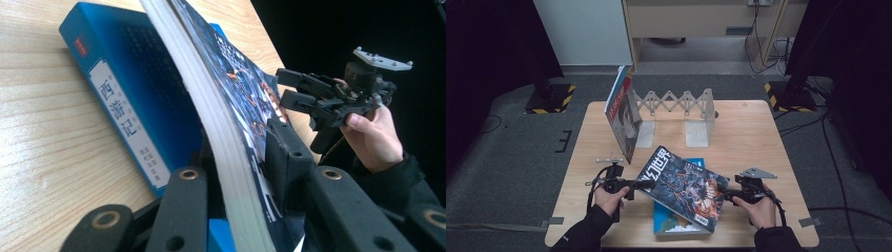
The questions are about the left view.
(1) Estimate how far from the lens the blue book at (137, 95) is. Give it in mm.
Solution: Somewhere near 138 mm.
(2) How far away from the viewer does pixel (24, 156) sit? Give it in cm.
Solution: Close to 12.2 cm.
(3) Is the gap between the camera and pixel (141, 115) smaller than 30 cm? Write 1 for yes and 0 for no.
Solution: 1
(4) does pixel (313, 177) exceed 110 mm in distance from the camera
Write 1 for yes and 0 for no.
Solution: 0
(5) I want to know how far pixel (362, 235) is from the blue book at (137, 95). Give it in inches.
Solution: It comes to 5.1 in.
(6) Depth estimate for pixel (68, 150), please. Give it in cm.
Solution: About 13.9 cm from the camera.
